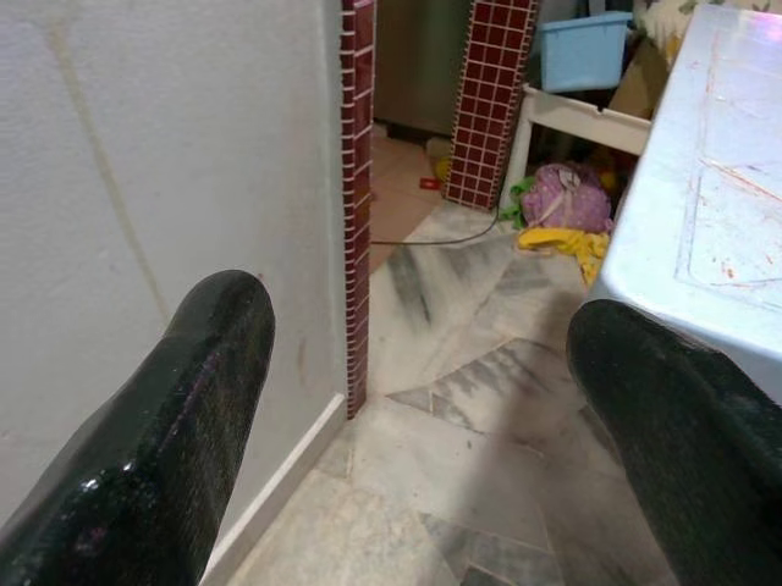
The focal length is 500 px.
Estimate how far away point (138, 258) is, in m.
0.421
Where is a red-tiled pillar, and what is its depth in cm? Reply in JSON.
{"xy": [501, 23], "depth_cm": 129.0}
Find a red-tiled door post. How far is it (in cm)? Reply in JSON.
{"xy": [357, 48], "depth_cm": 56.0}
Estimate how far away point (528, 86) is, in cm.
140.0
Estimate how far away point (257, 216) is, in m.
0.546
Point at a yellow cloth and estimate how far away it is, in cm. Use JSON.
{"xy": [588, 247], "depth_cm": 144.9}
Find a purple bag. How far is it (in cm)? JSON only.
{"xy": [566, 198], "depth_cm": 145.2}
